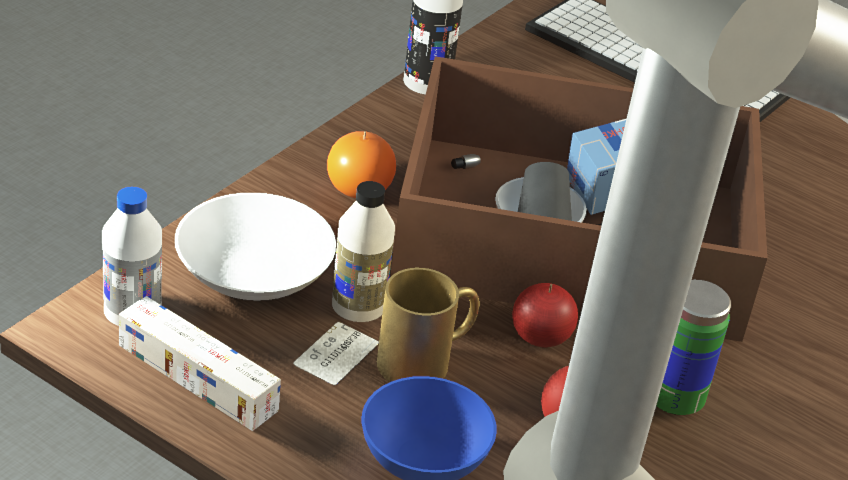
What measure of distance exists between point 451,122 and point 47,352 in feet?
2.012

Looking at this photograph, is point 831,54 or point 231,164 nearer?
point 831,54

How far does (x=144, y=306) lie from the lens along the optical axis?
5.550 ft

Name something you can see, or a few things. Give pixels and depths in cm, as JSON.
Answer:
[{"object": "jar", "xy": [695, 349], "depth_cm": 164.9}, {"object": "mug", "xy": [421, 333], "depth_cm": 165.4}]

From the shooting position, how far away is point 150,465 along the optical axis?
256.4 cm

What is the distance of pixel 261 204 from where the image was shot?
73.47 inches

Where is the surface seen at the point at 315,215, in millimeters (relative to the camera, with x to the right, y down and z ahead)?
(-123, -28, 1846)

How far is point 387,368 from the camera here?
5.577 ft

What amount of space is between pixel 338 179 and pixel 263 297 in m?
0.231

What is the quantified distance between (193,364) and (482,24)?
0.858 m

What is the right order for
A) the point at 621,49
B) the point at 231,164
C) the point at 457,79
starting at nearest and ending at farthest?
the point at 457,79, the point at 621,49, the point at 231,164

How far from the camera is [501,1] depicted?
12.621 ft

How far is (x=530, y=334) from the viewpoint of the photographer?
1.745m

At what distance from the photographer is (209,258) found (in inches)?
71.80

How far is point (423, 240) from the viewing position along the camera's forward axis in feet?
5.882

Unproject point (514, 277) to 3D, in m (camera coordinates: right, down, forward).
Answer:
(0.100, 0.042, 1.807)

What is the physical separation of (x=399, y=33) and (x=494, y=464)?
2.171 m

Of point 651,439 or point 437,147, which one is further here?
point 437,147
